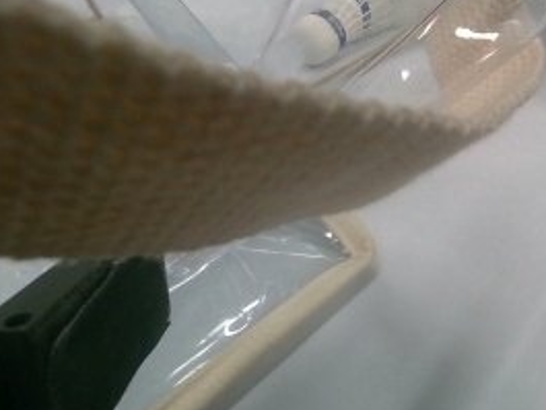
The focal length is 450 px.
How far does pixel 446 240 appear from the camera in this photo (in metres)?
0.176

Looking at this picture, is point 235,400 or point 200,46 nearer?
point 235,400

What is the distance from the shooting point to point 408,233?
0.586ft

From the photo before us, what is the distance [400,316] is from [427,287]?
0.017 meters

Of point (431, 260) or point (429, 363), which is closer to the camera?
point (429, 363)

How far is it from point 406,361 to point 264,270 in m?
0.058

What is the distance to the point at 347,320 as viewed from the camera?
0.153 metres

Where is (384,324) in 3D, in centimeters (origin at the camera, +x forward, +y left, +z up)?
(15.2, -3.9, -4.2)

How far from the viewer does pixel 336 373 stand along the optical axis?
14.0 centimetres

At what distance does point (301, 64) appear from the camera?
0.264m

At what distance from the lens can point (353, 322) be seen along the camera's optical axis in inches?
6.01

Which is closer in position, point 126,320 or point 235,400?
point 126,320

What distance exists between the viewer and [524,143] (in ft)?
0.716

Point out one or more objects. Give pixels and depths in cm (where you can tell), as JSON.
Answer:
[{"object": "shuttlecock", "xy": [330, 25], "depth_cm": 24.9}, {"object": "beige strap", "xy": [99, 153]}]

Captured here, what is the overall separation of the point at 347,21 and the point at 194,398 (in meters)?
0.212

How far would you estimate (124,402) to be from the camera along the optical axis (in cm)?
13.3

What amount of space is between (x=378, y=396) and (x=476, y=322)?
46 millimetres

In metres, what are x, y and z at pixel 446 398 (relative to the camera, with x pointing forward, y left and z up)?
(0.134, -0.054, -0.061)
